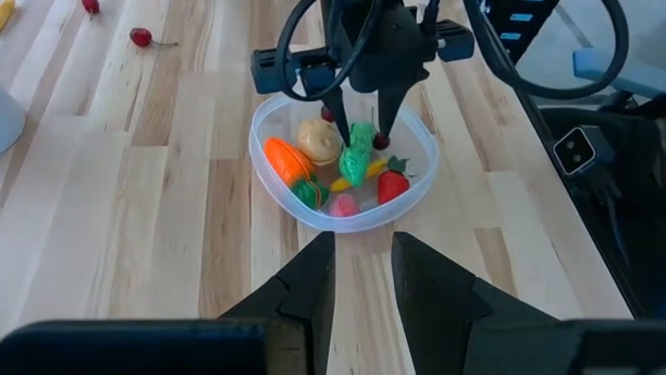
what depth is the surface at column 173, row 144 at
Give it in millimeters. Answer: It's 384 mm away.
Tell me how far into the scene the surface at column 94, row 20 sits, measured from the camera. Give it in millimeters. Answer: It's about 479 mm away.
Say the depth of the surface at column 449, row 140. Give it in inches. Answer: I'd say 17.2 in.
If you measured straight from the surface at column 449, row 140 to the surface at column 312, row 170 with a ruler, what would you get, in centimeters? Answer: About 19.0 cm, straight-line.
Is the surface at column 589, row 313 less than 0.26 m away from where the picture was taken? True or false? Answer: False.
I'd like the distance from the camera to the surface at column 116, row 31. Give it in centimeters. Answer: I'd estimate 47.4 cm.
